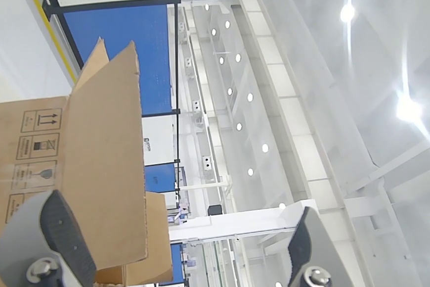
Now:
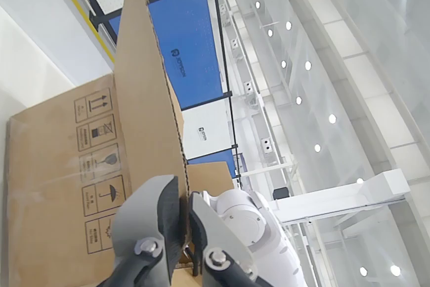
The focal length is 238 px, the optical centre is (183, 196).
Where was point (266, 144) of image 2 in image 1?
[206, 161]
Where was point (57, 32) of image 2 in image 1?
[3, 14]
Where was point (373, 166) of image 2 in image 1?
[293, 194]
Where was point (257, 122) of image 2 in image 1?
[200, 140]
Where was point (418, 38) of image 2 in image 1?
[342, 91]
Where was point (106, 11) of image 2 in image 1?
[62, 3]
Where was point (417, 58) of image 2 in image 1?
[339, 108]
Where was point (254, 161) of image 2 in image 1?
[194, 176]
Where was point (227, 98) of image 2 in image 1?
[175, 115]
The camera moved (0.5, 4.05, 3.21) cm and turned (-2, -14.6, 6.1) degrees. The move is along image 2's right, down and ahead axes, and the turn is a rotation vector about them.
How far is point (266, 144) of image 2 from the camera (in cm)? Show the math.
Match in image 1: (206, 161)
Lens distortion: small
Without the rotation = (206, 161) rotated by (2, 14.6, -6.1) degrees = (266, 144)
Disparity in x = 266 − 266 = 0 px, too small to triangulate
Depth ≈ 627.2 cm
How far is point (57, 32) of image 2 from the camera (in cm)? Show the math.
Match in image 1: (3, 14)
Lens distortion: too large to triangulate
Depth ≈ 153.4 cm
